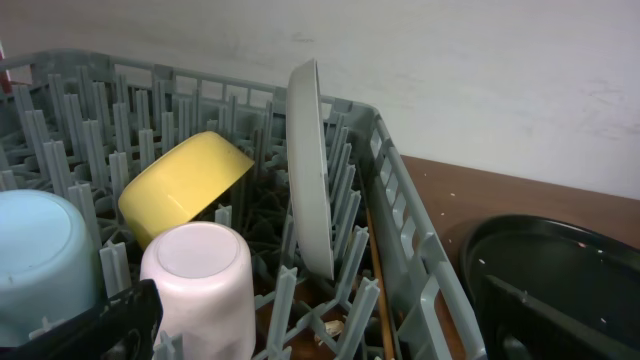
estimated width of the yellow bowl:
2.1 inches.
farther of the yellow bowl and the pale round plate:
The yellow bowl.
the yellow bowl major axis length:
4.3 inches.
approx. length of the pale round plate:
5.8 inches.
the light-blue cup distance to camera:
6.2 inches.
the pale round plate width (real):
0.9 inches.
